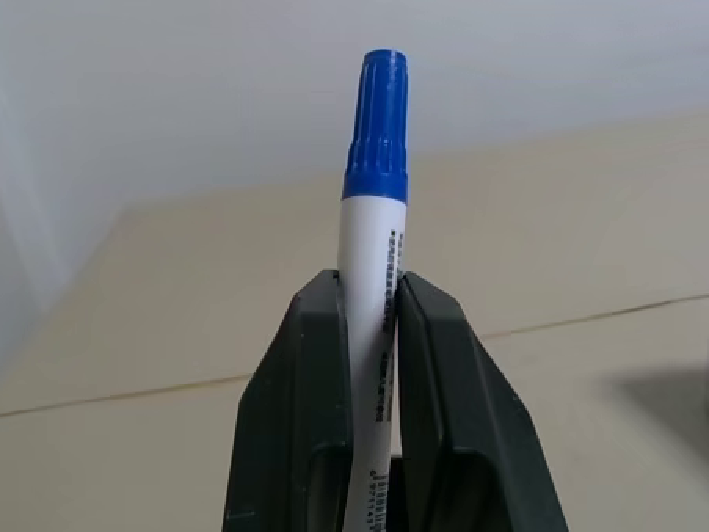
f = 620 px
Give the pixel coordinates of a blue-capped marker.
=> x=370, y=259
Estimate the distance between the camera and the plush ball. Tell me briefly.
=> No plush ball in view, so I can't say.
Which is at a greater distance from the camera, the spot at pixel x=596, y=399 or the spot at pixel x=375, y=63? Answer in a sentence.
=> In terms of distance to the camera, between the spot at pixel x=596, y=399 and the spot at pixel x=375, y=63 the larger belongs to the spot at pixel x=596, y=399.
